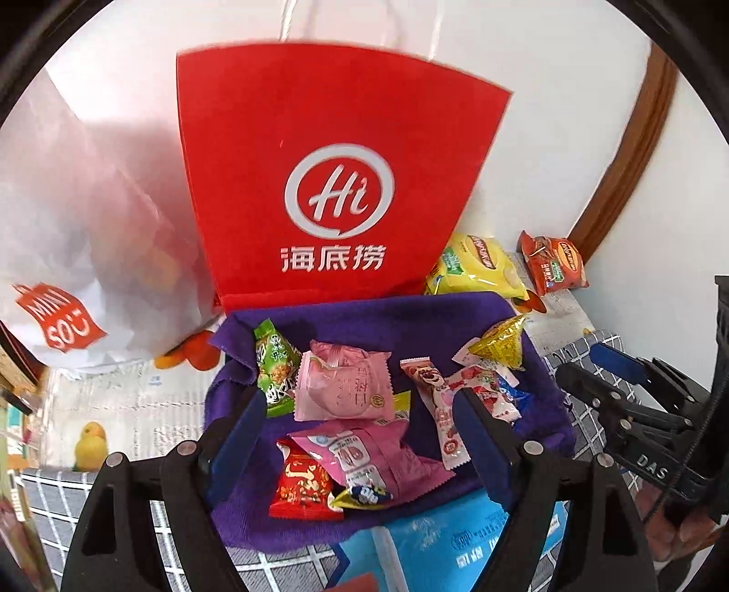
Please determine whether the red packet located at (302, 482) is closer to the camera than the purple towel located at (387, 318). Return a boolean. true
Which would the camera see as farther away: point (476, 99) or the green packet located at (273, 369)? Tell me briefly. Probably the green packet located at (273, 369).
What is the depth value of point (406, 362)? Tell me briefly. Approximately 0.285 m.
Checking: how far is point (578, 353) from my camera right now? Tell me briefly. That's 0.338 m.
